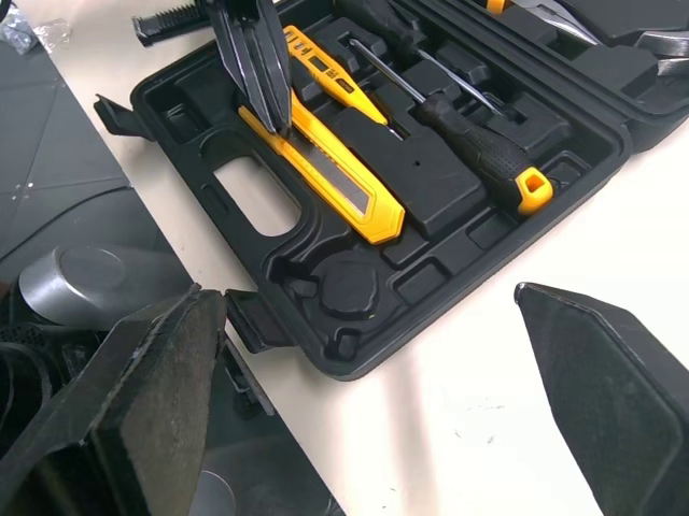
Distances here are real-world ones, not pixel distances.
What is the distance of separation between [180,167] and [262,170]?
1.86 inches

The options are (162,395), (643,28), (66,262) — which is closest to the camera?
(162,395)

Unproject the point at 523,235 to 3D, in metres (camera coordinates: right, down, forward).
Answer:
(0.081, -0.010, 0.190)

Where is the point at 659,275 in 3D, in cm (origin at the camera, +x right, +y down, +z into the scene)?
(15.1, 0.8, 20.0)

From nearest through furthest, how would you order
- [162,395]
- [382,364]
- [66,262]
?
1. [162,395]
2. [382,364]
3. [66,262]

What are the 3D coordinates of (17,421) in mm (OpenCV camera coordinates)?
(-199, 99, 255)

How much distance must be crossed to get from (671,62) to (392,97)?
156mm

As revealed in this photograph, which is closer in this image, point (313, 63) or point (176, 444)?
point (176, 444)

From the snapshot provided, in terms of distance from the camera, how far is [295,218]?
24.1 centimetres

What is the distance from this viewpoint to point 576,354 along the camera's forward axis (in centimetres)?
7.7

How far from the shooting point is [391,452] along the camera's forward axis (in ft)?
0.60

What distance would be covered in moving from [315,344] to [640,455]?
13.6 cm

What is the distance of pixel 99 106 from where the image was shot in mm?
235

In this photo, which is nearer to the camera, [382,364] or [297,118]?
[382,364]

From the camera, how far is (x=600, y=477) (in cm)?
7.0

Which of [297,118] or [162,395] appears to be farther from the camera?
[297,118]

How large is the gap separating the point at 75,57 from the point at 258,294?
0.29 meters

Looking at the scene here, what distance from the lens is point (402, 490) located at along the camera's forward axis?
0.581 ft

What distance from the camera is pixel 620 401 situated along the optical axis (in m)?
0.07

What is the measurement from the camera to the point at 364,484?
181mm

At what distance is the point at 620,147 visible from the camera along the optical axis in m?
0.20

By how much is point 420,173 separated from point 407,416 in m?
0.12

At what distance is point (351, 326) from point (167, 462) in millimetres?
138
